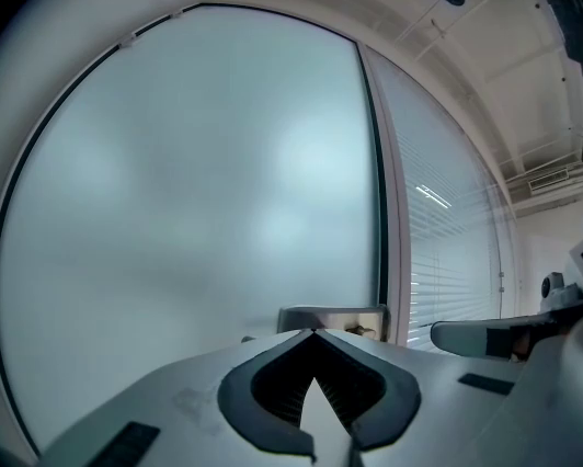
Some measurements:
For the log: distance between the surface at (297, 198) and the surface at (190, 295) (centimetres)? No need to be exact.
~20 cm.
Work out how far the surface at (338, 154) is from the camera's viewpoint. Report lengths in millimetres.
~313 mm.
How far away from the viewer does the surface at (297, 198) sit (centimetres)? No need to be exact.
~26 cm.
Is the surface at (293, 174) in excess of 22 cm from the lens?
Yes.
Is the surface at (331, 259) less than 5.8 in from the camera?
No.
